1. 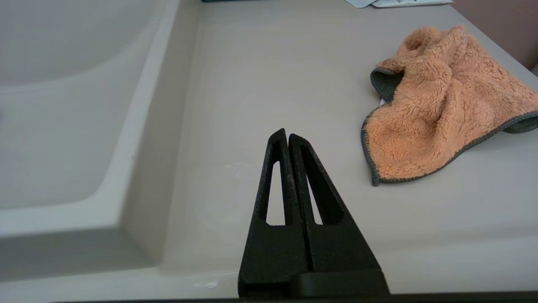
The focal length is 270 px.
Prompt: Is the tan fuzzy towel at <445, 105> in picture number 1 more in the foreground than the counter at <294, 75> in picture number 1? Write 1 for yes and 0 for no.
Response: 1

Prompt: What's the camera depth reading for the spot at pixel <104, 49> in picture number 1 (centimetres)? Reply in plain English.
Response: Depth: 35.0 cm.

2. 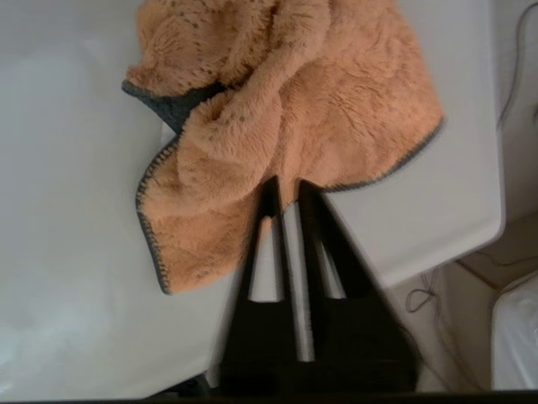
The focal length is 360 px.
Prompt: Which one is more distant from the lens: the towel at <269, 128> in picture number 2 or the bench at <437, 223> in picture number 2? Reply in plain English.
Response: The bench is the farther one.

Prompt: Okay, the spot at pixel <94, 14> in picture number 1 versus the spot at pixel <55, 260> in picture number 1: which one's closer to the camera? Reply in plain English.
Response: The closer one is the spot at pixel <55, 260> in picture number 1.

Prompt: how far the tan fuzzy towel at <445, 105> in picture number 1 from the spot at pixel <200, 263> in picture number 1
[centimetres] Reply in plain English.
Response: approx 23.1 cm

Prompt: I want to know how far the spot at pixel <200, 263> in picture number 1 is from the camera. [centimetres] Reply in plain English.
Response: I'd estimate 18.8 cm.

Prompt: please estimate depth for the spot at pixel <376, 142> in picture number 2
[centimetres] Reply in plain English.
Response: Maybe 17.1 cm.

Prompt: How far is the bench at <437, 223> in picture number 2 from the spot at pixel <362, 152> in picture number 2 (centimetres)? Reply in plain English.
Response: Roughly 10.2 cm.

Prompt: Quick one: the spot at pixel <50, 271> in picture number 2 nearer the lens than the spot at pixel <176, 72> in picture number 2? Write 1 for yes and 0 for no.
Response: 0

